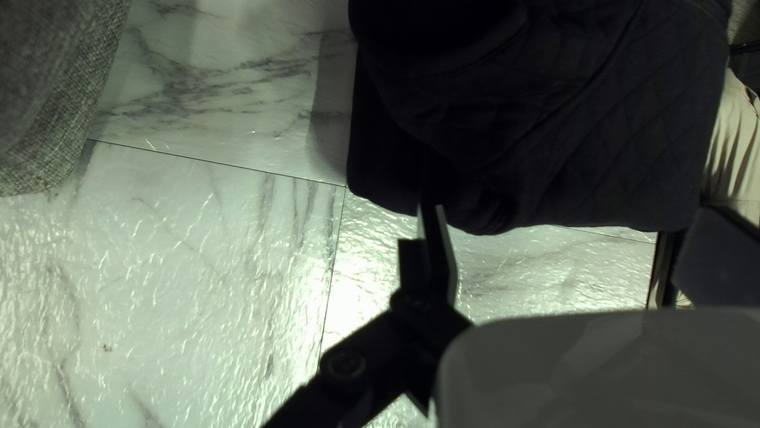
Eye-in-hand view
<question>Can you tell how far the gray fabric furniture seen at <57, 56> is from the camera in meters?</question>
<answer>0.125 meters</answer>
